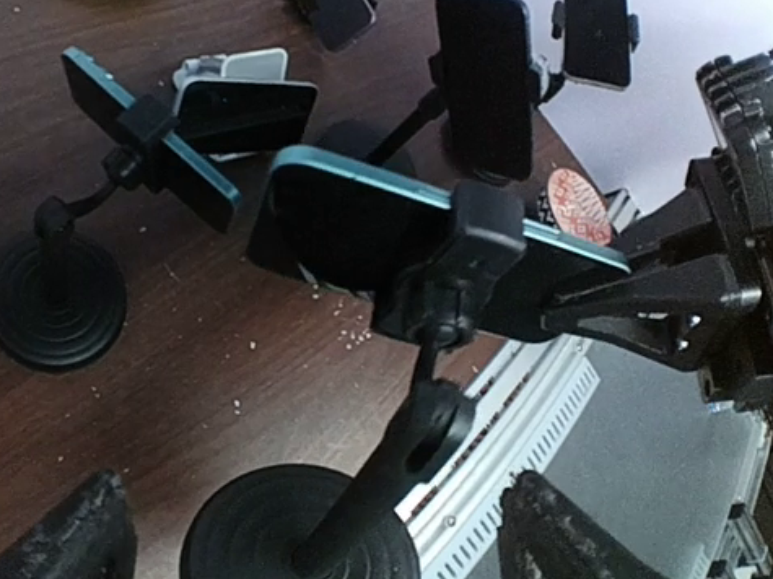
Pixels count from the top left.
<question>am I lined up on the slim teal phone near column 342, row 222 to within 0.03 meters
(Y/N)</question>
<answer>Y</answer>
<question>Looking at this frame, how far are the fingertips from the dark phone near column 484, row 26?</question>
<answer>about 13.1 inches</answer>
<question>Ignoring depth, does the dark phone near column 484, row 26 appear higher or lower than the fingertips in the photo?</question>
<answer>higher</answer>
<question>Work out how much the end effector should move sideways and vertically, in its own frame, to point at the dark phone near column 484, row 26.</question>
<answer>right by 4.4 inches; up by 2.6 inches</answer>
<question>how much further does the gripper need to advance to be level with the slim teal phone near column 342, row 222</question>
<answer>about 4.3 inches</answer>
